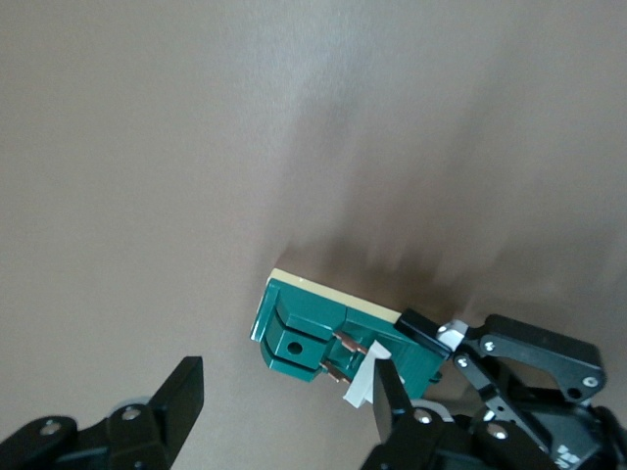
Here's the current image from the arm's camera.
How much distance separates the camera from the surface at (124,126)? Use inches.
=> It's about 9.4 in away.
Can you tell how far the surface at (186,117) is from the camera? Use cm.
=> Depth: 23.3 cm.
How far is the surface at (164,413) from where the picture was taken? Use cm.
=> I'd say 11.7 cm.
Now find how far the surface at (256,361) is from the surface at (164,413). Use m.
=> Estimated: 0.167 m.
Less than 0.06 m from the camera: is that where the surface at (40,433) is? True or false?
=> false
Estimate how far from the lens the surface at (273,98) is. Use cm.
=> 22.5 cm from the camera.
